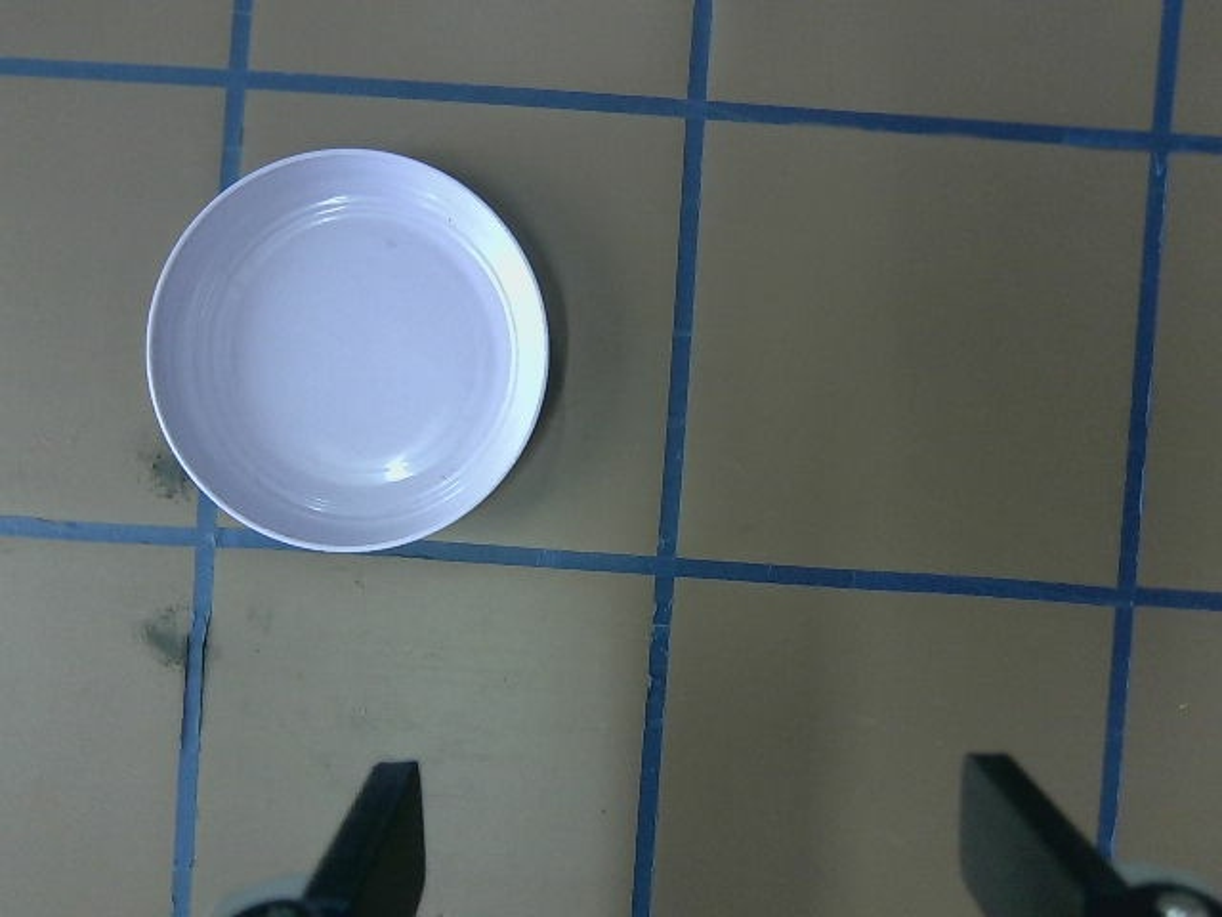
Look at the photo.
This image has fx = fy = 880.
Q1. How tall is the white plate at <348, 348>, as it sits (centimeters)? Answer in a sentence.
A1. I'd say 2.2 cm.

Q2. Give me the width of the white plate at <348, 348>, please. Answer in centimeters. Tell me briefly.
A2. roughly 19.7 cm

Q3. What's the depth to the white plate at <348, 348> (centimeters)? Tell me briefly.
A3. 45.5 cm from the camera.

